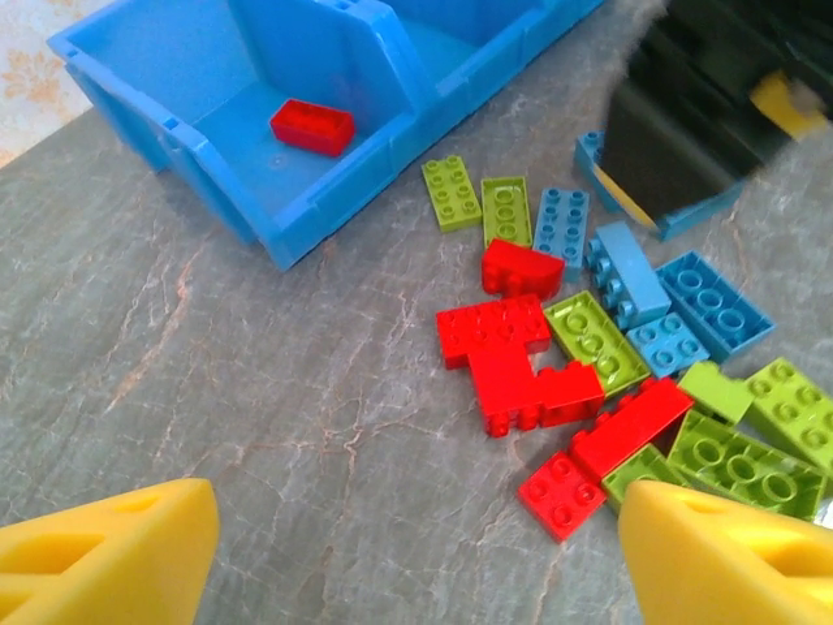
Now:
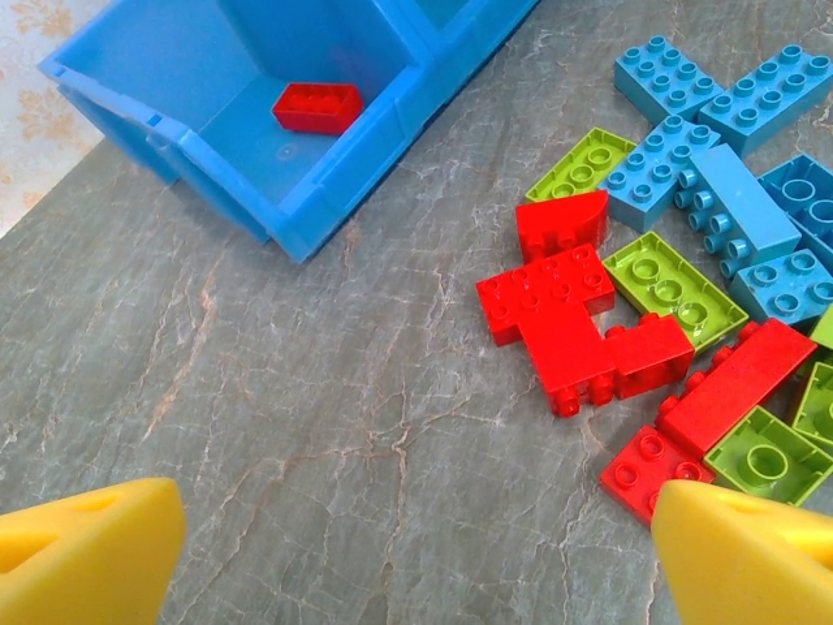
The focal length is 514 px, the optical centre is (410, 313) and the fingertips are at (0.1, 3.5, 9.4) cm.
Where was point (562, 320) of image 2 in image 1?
[505, 356]
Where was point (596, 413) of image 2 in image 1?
[521, 437]
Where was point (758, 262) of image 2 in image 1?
[641, 322]
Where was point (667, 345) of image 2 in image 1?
[585, 388]
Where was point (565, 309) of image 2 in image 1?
[508, 346]
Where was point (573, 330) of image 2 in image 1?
[512, 365]
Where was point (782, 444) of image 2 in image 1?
[661, 475]
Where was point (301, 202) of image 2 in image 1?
[294, 218]
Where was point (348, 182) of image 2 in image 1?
[337, 205]
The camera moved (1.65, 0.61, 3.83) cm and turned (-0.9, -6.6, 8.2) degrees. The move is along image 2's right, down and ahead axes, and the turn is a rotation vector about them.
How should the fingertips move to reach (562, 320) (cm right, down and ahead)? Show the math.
In image 1: (505, 356)
Lens distortion: small
With the camera's turn undone = (505, 356) rotated by (0.9, 6.6, -8.2) degrees = (572, 330)
Shift in x = 572 − 562 = 10 px
Pixels from centre = 572 − 410 = 162 px
Depth = (focal length × move right − pixels from centre × move ahead) ÷ shift = (514 × 1.65 − 162 × 3.83) ÷ 10 = (848.1 − 620.46) ÷ 10 = 227.64 ÷ 10 = 22.8 cm
Right of the camera = (x − centre x) × depth ÷ focal length = (562 − 410) × 22.8 ÷ 514 = 6.7 cm
Down from the camera = (y − centre y) × depth ÷ focal length = (320 − 313) × 22.8 ÷ 514 = 0.3 cm
From the fingertips = (right, down, depth) − fingertips = (6.7, 0.3, 22.8) − (0.1, 3.5, 9.4) = (6.6, -3.2, 13.4) cm
Would closing now pinch that exact spot? no
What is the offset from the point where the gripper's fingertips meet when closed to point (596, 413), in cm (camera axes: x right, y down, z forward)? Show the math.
In image 1: (521, 437)
Lens distortion: small
With the camera's turn undone = (521, 437) rotated by (0.9, 6.6, -8.2) degrees = (601, 411)
Shift in x = 601 − 596 = 5 px, too small to triangulate
Depth by eye ≈ 24.2 cm
Right of the camera = (x − centre x) × depth ÷ focal length = (596 − 410) × 24.2 ÷ 514 = 8.8 cm
Down from the camera = (y − centre y) × depth ÷ focal length = (413 − 313) × 24.2 ÷ 514 = 4.7 cm
From the fingertips = (right, down, depth) − fingertips = (8.8, 4.7, 24.2) − (0.1, 3.5, 9.4) = (8.7, 1.2, 14.8) cm
Would closing now pinch that exact spot? no
